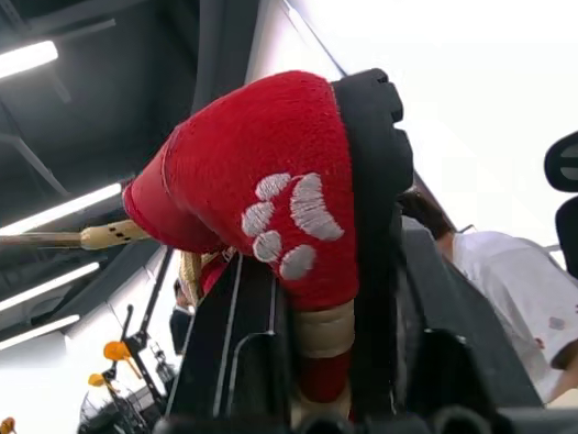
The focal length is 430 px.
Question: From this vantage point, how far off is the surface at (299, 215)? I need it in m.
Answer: It's roughly 0.06 meters from the lens.

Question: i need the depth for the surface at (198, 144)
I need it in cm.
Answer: The camera is 7 centimeters from the surface at (198, 144).

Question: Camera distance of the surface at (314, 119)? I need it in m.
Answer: It's about 0.06 meters away.

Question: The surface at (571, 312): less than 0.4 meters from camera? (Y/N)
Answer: N.

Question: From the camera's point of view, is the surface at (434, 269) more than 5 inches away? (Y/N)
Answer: N.

